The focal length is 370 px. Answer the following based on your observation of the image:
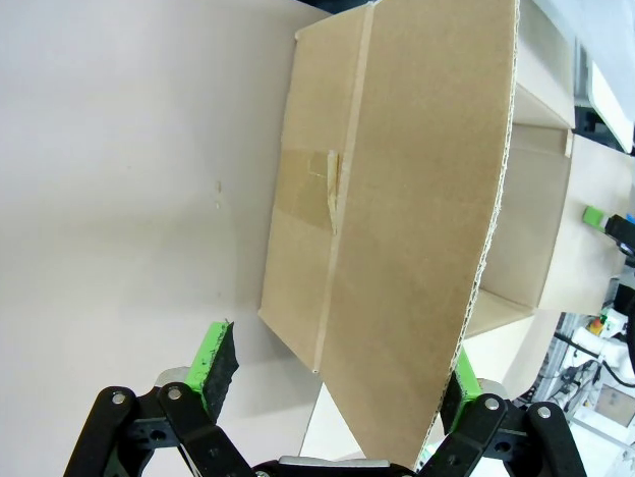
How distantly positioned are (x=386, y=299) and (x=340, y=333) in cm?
6.2

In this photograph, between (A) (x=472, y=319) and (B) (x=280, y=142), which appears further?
(A) (x=472, y=319)

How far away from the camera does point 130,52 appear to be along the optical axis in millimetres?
225

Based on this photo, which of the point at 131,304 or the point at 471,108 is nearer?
the point at 471,108

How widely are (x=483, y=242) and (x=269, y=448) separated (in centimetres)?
39.0

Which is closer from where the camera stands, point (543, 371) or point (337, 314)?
point (337, 314)

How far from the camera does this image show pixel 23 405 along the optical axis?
0.23 meters

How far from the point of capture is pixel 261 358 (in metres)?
0.35

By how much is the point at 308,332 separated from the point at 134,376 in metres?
0.17

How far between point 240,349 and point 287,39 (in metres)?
0.28

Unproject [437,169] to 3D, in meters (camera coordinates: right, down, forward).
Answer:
(0.044, -0.026, 0.131)

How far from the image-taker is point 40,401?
239 mm

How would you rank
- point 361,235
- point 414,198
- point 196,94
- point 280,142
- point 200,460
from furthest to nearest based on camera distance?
point 280,142
point 196,94
point 361,235
point 414,198
point 200,460

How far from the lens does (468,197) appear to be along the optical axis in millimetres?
118

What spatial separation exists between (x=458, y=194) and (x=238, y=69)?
22.2cm

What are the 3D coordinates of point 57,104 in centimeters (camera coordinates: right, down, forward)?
(-18.6, -9.7, 20.7)

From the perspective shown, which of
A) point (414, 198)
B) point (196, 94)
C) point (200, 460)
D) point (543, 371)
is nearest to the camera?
point (200, 460)

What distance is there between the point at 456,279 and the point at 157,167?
22.9 cm

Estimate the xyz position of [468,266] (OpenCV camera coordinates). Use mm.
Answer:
(50, 9, 116)

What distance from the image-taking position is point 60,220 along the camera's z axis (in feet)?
0.75

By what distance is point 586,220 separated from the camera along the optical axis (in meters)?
0.39

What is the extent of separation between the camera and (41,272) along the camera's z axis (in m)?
0.23

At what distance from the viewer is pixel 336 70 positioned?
0.23 meters
